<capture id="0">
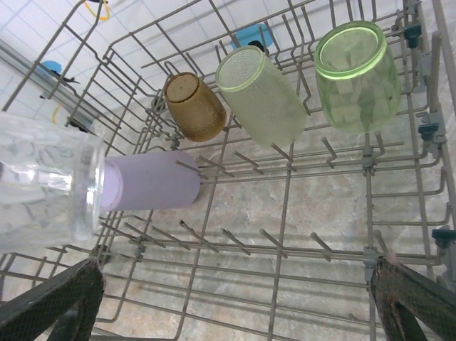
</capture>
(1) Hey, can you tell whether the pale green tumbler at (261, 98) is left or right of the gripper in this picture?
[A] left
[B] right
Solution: B
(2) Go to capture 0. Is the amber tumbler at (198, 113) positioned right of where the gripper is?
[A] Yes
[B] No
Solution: B
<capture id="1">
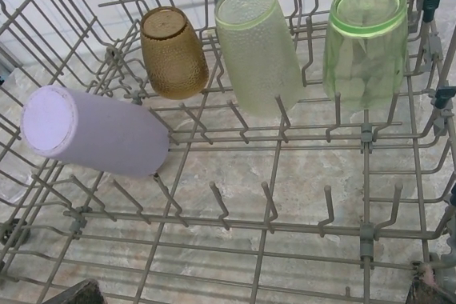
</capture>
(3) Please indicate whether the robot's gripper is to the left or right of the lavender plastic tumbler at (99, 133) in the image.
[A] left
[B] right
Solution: B
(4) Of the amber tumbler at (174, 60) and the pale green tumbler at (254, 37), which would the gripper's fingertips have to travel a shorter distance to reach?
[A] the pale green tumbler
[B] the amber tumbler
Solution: A
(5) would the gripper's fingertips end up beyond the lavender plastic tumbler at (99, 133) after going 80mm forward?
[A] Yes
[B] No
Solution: B
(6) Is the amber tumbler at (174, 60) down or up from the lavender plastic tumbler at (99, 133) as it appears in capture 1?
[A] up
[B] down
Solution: A
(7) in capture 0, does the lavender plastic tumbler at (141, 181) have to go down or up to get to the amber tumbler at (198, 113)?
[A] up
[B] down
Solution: A
